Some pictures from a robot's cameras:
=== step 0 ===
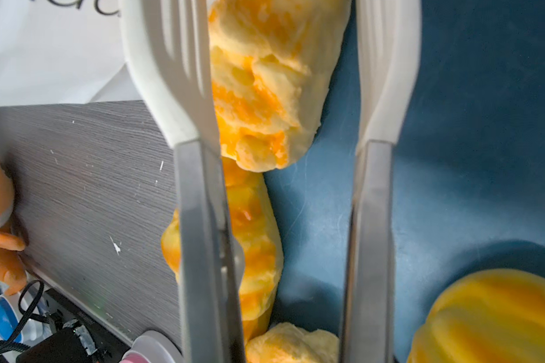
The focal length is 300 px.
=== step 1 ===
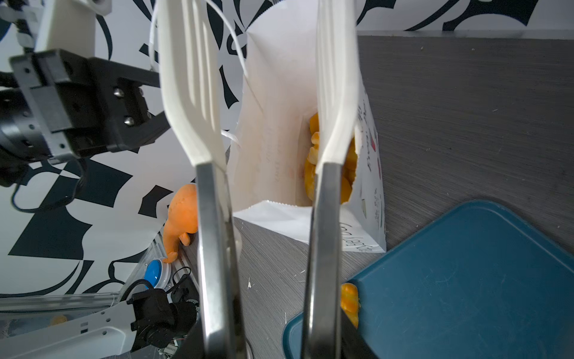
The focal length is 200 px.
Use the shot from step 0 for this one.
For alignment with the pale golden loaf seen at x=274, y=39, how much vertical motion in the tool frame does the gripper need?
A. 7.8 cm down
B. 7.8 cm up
B.
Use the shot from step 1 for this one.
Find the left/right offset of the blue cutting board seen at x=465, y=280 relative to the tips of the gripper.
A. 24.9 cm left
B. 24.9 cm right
B.
